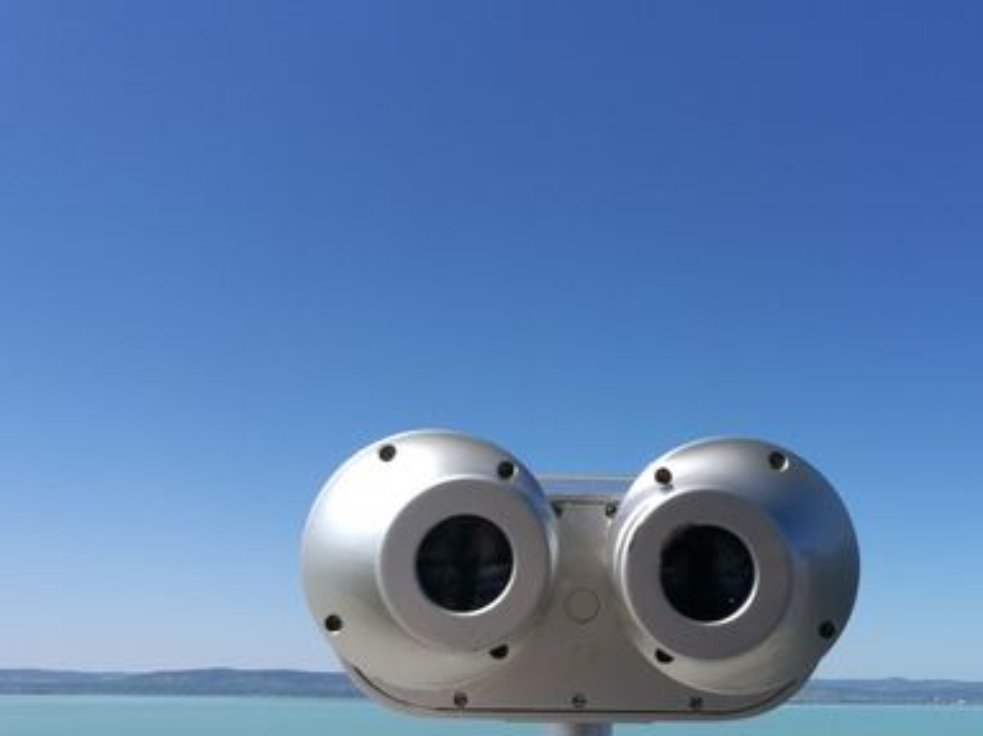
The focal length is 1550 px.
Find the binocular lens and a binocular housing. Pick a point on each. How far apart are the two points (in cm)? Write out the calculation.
Binocular lens: pixel (707, 573), depth ≈ 98.8 cm
Binocular housing: pixel (581, 580), depth ≈ 101.2 cm
Gap across the image ≈ 8.0 cm
Depth gap = 101.2 - 98.8 = 2.4 cm
Total distance = √(gap across the image² + depth gap²) = √(8.0² + 2.4²) = 8.4 cm
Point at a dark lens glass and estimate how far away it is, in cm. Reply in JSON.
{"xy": [463, 562], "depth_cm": 98.0}
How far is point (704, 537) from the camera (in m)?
0.99
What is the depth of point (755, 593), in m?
0.97
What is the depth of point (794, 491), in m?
1.01
